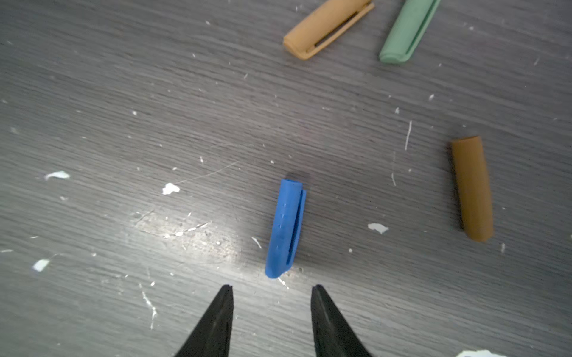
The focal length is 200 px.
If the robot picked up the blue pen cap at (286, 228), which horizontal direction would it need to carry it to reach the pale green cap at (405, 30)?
right

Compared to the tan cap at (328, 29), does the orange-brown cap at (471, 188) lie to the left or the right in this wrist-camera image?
right

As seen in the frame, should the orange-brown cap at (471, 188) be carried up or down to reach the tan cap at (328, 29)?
up

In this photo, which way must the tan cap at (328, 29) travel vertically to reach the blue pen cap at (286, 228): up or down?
down

